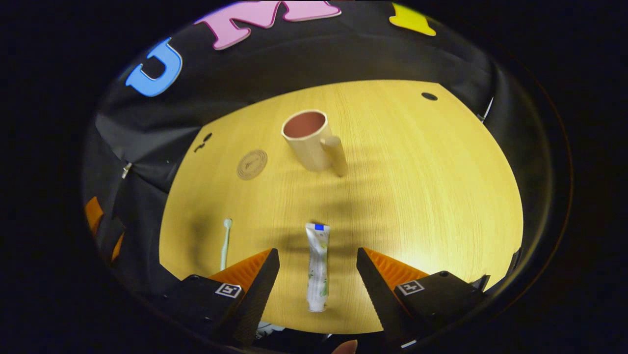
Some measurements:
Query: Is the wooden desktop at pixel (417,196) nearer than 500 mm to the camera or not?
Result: yes
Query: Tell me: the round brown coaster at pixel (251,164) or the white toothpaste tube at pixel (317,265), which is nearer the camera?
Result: the white toothpaste tube
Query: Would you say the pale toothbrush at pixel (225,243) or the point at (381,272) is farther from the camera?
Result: the pale toothbrush at pixel (225,243)
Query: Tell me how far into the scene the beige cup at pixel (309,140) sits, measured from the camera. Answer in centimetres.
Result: 21.4 cm
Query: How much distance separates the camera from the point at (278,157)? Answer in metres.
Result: 0.350 m
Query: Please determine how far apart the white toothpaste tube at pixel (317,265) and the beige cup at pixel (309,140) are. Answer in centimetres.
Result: 20.4 cm
